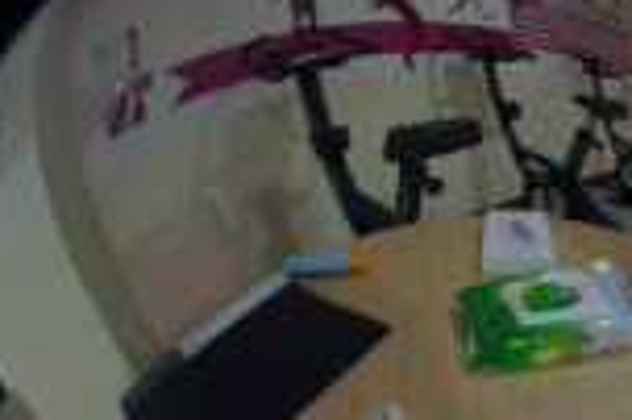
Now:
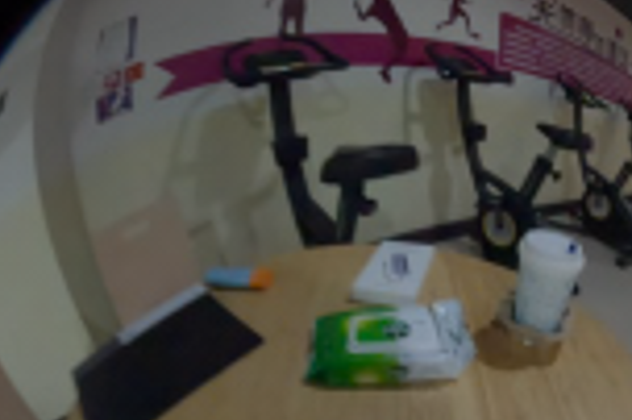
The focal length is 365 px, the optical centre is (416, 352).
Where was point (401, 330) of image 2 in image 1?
[570, 294]
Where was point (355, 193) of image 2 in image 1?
[418, 173]
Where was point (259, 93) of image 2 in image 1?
[285, 89]
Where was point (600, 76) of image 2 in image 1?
[609, 47]
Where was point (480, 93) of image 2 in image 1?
[505, 72]
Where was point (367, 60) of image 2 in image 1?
[388, 48]
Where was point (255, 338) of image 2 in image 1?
[378, 328]
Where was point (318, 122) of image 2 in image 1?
[349, 114]
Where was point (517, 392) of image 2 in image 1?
out of view
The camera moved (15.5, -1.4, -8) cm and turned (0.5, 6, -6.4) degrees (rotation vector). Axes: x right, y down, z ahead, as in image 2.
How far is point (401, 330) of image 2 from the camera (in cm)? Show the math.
In image 1: (570, 294)
Lens distortion: too large to triangulate
Depth ≈ 47.0 cm
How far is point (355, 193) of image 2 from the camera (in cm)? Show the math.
In image 1: (418, 173)
Lens distortion: too large to triangulate
Depth ≈ 106.0 cm
